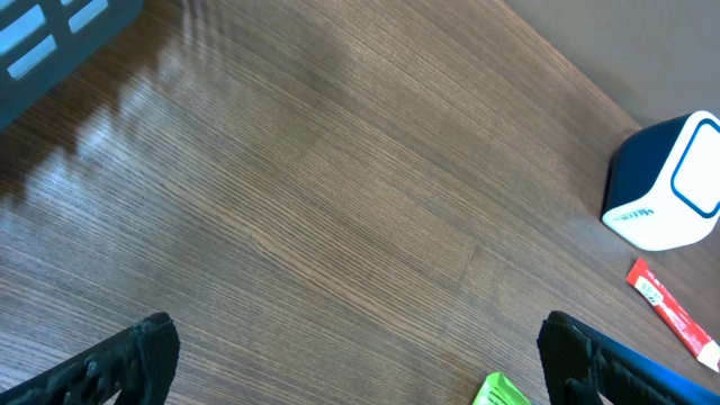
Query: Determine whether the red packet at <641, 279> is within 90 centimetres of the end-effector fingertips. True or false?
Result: true
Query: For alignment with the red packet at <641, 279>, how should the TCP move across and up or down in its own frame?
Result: 30.8 centimetres to the right; 17.6 centimetres down
